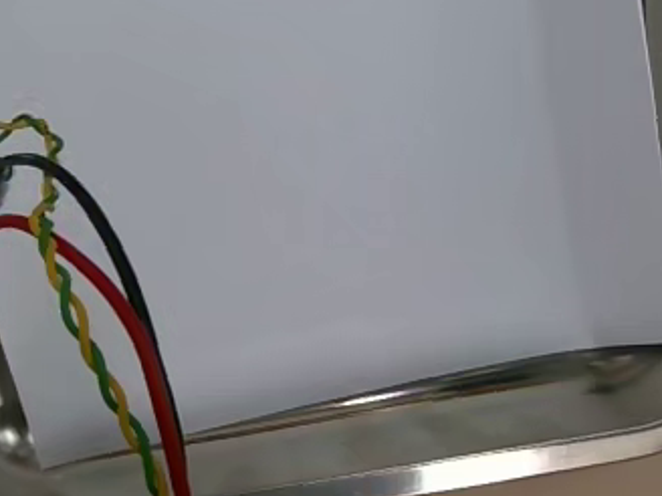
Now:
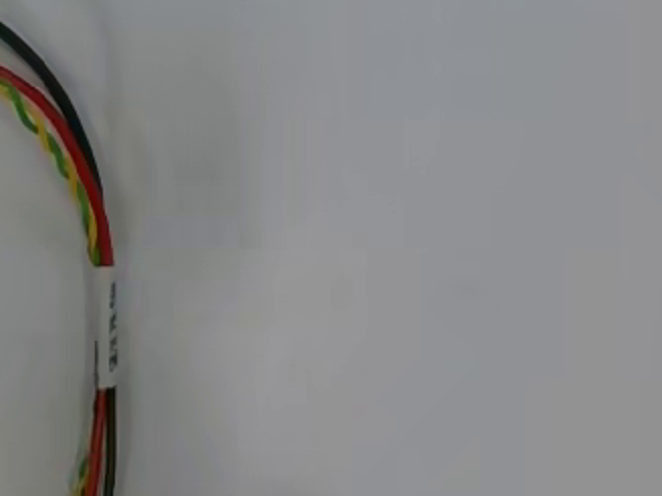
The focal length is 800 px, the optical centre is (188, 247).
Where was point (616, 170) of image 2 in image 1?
[421, 50]
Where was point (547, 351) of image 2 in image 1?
[393, 164]
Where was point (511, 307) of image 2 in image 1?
[369, 135]
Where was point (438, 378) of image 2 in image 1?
[329, 181]
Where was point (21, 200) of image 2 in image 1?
[87, 66]
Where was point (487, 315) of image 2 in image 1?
[355, 140]
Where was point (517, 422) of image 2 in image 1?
[379, 212]
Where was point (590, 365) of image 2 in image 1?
[419, 174]
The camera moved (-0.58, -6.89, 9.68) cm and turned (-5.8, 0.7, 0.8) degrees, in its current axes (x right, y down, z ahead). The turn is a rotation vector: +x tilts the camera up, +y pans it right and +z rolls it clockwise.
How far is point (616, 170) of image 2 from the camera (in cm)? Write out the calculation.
Match in image 1: (421, 50)
Lens distortion: small
With the camera's turn undone = (421, 50) rotated by (5.8, -0.7, -0.8) degrees = (414, -41)
Shift in y = -41 - 170 = -211 px
Pixels from centre = -41 - 247 = -288 px
Depth = (focal length * move down - pixels from centre * move ahead) / shift = (800 * (-6.89) - (-288) * 9.68) / (-211) = (-5512 - (-2787.84)) / (-211) = -2724.16 / (-211) = 12.9 cm
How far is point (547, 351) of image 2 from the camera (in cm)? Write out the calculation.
Match in image 1: (393, 164)
Lens distortion: small
With the camera's turn undone = (393, 164) rotated by (5.8, -0.7, -0.8) degrees = (384, 79)
Shift in y = 79 - 351 = -272 px
Pixels from centre = 79 - 247 = -168 px
Depth = (focal length * move down - pixels from centre * move ahead) / shift = (800 * (-6.89) - (-168) * 9.68) / (-272) = (-5512 - (-1626.24)) / (-272) = -3885.76 / (-272) = 14.3 cm
